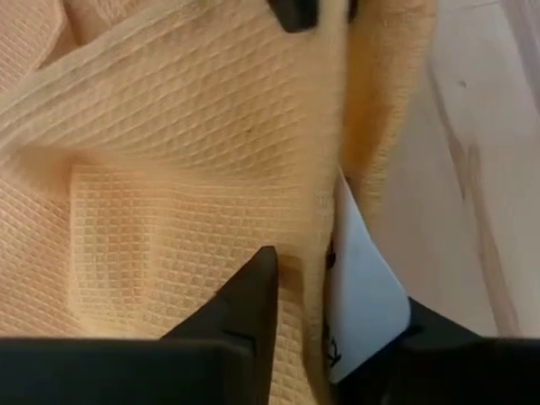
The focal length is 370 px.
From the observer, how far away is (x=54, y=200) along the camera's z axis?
15.4 cm

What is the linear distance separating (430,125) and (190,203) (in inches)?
5.02

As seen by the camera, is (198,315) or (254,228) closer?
(198,315)

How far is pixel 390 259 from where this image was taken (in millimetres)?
172

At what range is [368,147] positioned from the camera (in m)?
0.108

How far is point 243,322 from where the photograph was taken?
0.062m

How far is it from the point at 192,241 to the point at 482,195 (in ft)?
0.456

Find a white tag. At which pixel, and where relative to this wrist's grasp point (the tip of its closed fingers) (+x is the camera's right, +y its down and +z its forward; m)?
(359,304), offset (0.010, 0.001, -0.034)

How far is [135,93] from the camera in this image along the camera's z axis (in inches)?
4.04

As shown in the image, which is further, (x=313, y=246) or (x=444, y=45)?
(x=444, y=45)

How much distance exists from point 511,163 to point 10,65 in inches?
9.70

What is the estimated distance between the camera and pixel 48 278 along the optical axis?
0.507ft

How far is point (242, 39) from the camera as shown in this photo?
9.4 cm

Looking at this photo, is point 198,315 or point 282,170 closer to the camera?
point 198,315

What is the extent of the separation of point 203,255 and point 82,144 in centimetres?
5.3

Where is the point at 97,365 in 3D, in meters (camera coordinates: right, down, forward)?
(-0.017, 0.016, 0.035)

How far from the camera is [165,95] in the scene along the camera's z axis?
4.01 inches

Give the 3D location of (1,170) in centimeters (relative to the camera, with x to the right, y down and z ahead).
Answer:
(-9.6, -1.1, 12.8)
